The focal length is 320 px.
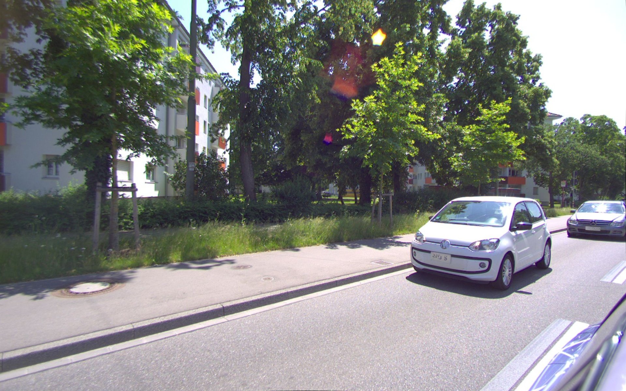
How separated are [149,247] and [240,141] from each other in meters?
7.36

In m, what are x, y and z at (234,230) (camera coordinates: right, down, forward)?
(-1.74, 0.88, 7.59)

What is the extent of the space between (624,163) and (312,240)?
58770mm

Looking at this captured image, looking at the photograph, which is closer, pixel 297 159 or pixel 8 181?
pixel 8 181

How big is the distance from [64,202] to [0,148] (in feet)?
46.0

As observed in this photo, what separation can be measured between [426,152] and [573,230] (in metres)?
7.53

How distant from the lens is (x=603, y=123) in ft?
141

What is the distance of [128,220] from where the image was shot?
9.52m

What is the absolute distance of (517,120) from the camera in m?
23.8

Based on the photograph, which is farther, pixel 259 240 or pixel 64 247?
pixel 259 240

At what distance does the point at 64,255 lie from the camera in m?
5.42

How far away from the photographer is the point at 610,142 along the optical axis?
147 feet

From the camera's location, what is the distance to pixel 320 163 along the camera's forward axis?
1893cm

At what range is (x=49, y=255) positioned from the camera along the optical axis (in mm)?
5185

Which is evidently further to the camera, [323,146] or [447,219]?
[323,146]

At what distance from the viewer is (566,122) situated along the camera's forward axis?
44.5 m

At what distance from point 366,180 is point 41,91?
18380 millimetres

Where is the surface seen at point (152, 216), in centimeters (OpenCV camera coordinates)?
(-495, 76, 1022)

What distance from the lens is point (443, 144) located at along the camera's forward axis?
1927 centimetres

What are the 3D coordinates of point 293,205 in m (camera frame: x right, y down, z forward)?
(-0.64, 0.58, 13.98)

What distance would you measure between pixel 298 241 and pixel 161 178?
67.3 ft

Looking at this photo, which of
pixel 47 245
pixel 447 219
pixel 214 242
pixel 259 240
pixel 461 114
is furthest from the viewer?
pixel 461 114

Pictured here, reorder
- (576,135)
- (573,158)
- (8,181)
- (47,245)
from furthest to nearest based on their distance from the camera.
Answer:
(576,135), (573,158), (8,181), (47,245)
